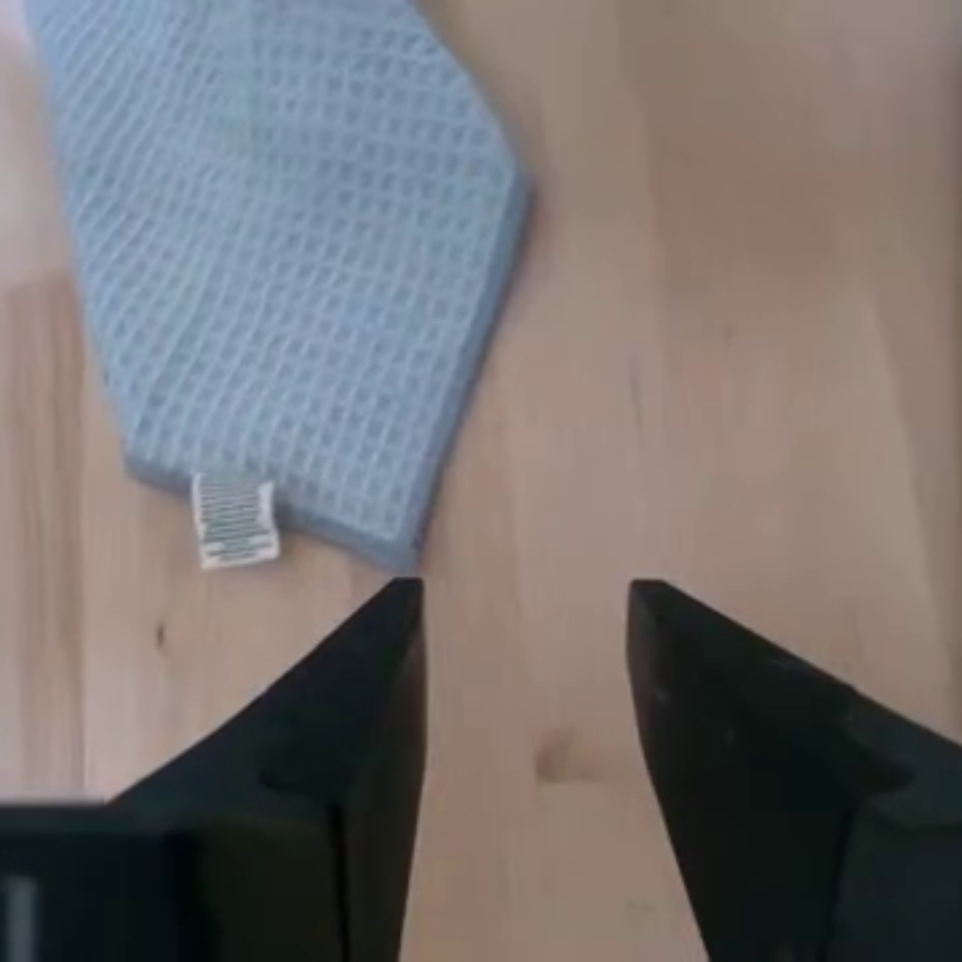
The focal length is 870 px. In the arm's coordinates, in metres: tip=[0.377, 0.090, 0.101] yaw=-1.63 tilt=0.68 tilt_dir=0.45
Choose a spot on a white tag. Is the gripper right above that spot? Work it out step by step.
White tag: at (228, 495)
Going straight down, the gripper lands at: (659, 653)
Gap right in the image ≈ -0.111 m
Gap up in the image ≈ 0.043 m
Image right, in the arm's axes = (cos(yaw), sin(yaw)) = (cos(-1.63), sin(-1.63)) = (-0.059, -0.998)
Image up, in the arm's axes = (-sin(yaw), cos(yaw)) = (0.998, -0.059)
Move = gap right × image right + gap up × image up = -0.111 × (-0.059, -0.998) + 0.043 × (0.998, -0.059) = (0.049, 0.108) m
Target = tip + move = (0.377, 0.090) + (0.049, 0.108) = (0.426, 0.198) m
Distance to move = √(0.049² + 0.108²) = 0.119 m
Lined up (within 0.02 m)? 0.119 ≥ 0.02, so no
